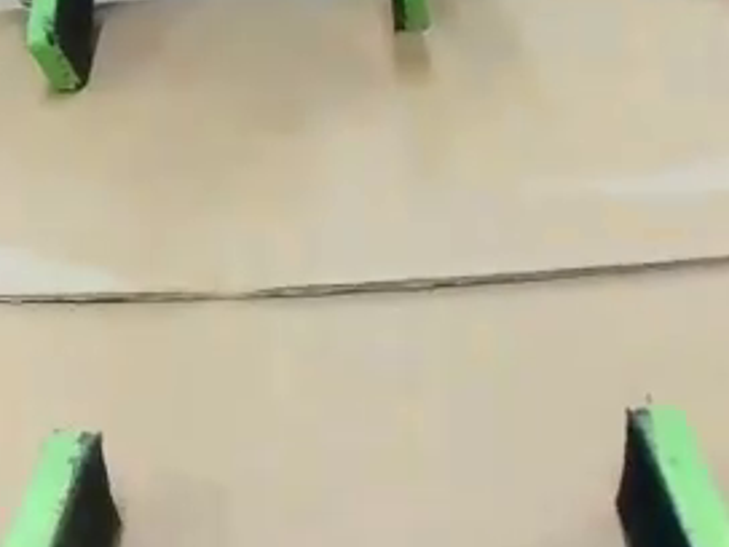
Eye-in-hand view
Query: What is the distance between the camera and point <36, 524>?
1) 0.06 meters
2) 0.12 meters
Result: 2
Query: What is the distance between the camera and point <641, 475>?
1) 0.13 meters
2) 0.25 meters
3) 0.88 meters
4) 0.47 meters
Result: 1
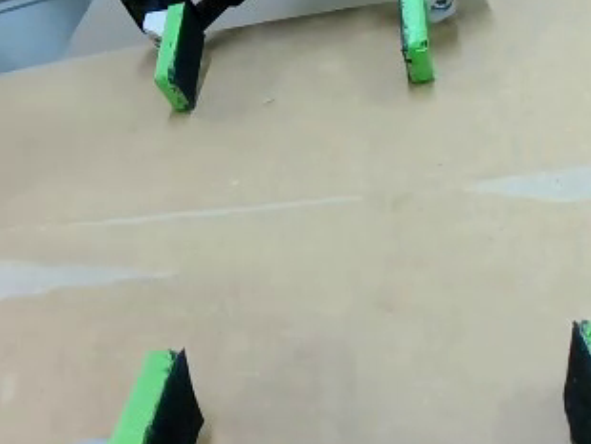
Query: What is the distance between the camera and point <532, 77>?
1) 0.16 meters
2) 0.22 meters
Result: 2
Query: What is the distance between the camera and point <302, 355>?
1) 0.04 meters
2) 0.36 meters
3) 0.17 meters
4) 0.08 meters
Result: 3
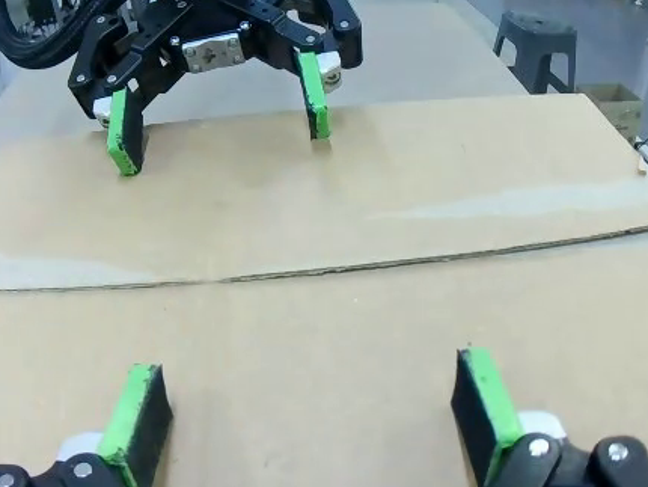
Query: What is the distance between the camera and point <226, 122>?
1) 1.32 meters
2) 0.27 meters
3) 0.60 meters
Result: 2
Query: What is the distance between the camera and point <315, 137>?
1) 0.48 meters
2) 0.88 meters
3) 0.26 meters
4) 0.14 meters
Result: 3
